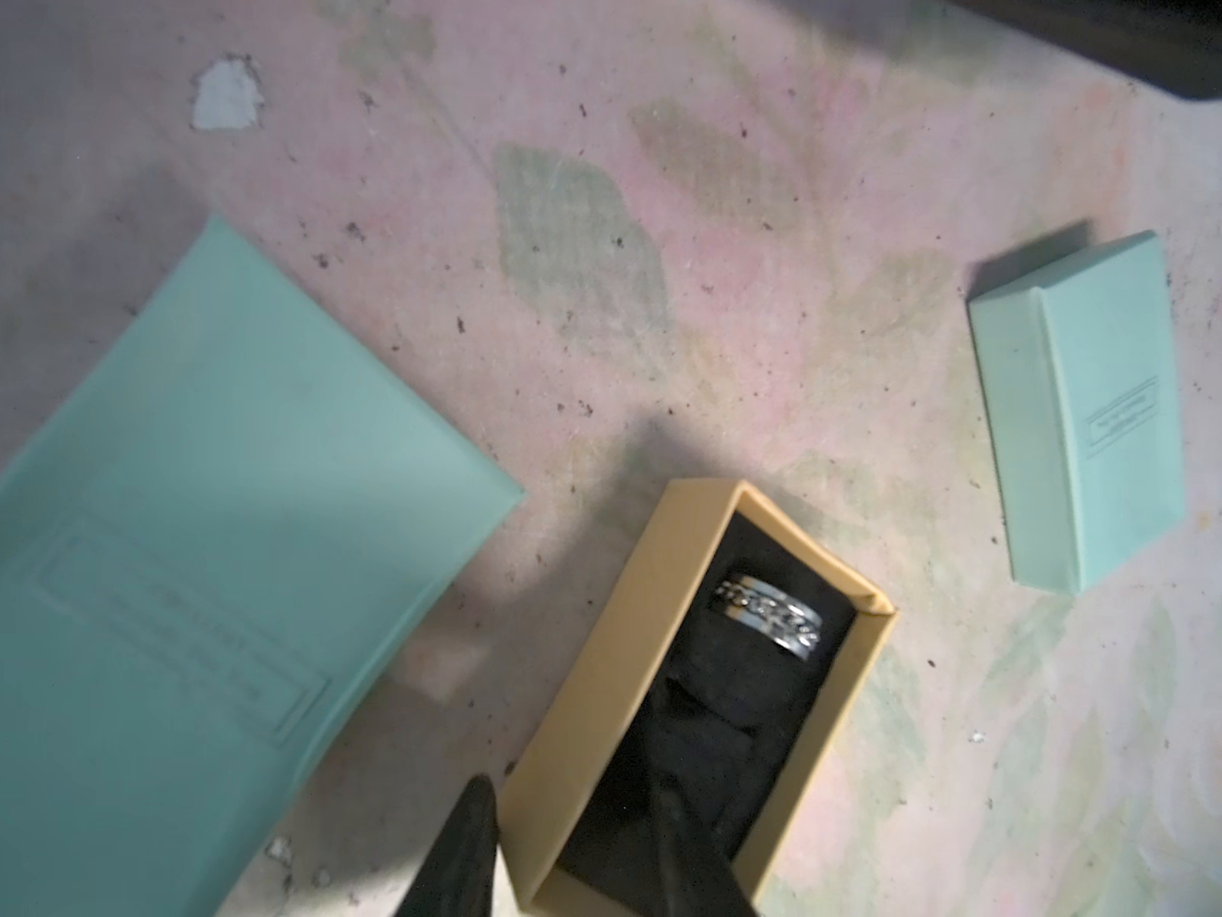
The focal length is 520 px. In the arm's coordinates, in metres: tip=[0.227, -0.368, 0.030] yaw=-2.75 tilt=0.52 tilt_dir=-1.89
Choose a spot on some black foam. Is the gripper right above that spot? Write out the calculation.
Black foam: pixel (712, 714)
Going straight down, the gripper lands at: (572, 781)
Offset right in the picture ≈ 0.027 m
Offset up in the picture ≈ 0.010 m
Picture right, in the arm's axes = (cos(yaw), sin(yaw)) = (cos(-2.75), sin(-2.75)) = (-0.924, -0.382)
Picture up, in the arm's axes = (-sin(yaw), cos(yaw)) = (0.382, -0.924)
Move = offset right × picture right + offset up × picture up = 0.027 × (-0.924, -0.382) + 0.010 × (0.382, -0.924) = (-0.021, -0.020) m
New position = tip + move = (0.227, -0.368) + (-0.021, -0.020) = (0.206, -0.388) m
Distance to move = √((-0.021)² + (-0.020)²) = 0.029 m
Lined up (within 0.02 m)? 0.029 ≥ 0.02, so no
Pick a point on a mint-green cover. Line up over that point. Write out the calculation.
Mint-green cover: pixel (170, 554)
Going straight down, the gripper lands at: (572, 781)
Offset right in the picture ≈ -0.056 m
Offset up in the picture ≈ 0.046 m
Picture right, in the arm's axes = (cos(yaw), sin(yaw)) = (cos(-2.75), sin(-2.75)) = (-0.924, -0.382)
Picture up, in the arm's axes = (-sin(yaw), cos(yaw)) = (0.382, -0.924)
Move = offset right × picture right + offset up × picture up = -0.056 × (-0.924, -0.382) + 0.046 × (0.382, -0.924) = (0.069, -0.021) m
New position = tip + move = (0.227, -0.368) + (0.069, -0.021) = (0.296, -0.389) m
Distance to move = √(0.069² + (-0.021)²) = 0.072 m
Lined up before the move (within 0.02 m)? 0.072 ≥ 0.02, so no
